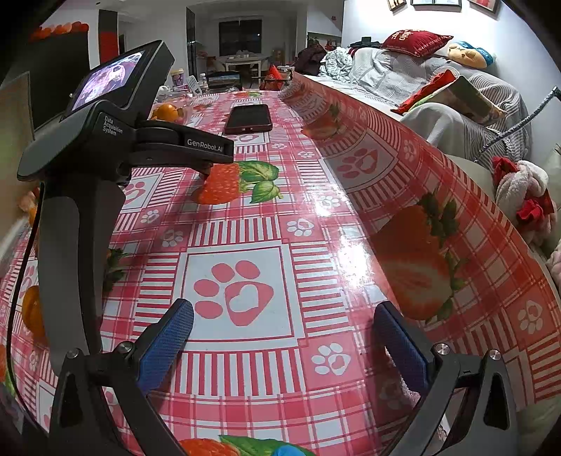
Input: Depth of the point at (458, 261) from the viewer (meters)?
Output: That's 0.099 meters.
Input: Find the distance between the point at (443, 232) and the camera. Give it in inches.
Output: The point at (443, 232) sits about 4.4 inches away.
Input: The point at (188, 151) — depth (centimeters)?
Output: The camera is 11.3 centimeters from the point at (188, 151).
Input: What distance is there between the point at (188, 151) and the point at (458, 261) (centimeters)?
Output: Around 17.7 centimeters.
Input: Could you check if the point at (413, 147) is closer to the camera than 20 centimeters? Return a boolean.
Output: True
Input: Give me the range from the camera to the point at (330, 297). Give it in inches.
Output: I'd estimate 4.7 inches.
